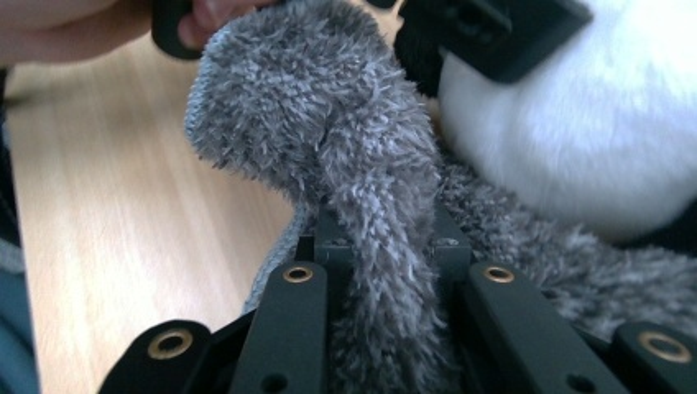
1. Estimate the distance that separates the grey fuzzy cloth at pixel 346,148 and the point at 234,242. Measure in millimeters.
The Euclidean distance from the grey fuzzy cloth at pixel 346,148 to the point at 234,242 measures 98 mm.
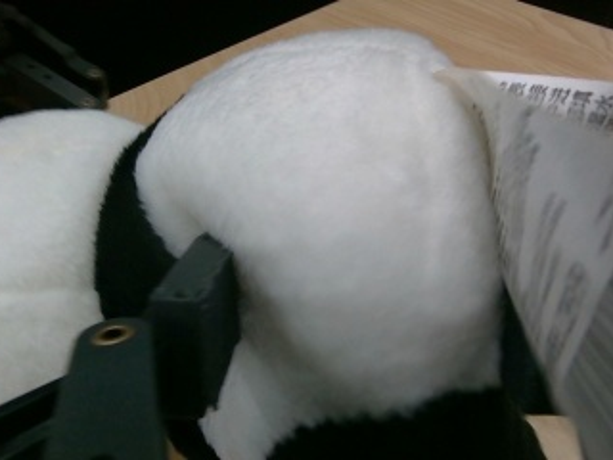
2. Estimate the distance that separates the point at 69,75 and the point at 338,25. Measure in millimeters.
The Euclidean distance from the point at 69,75 to the point at 338,25 measures 320 mm.
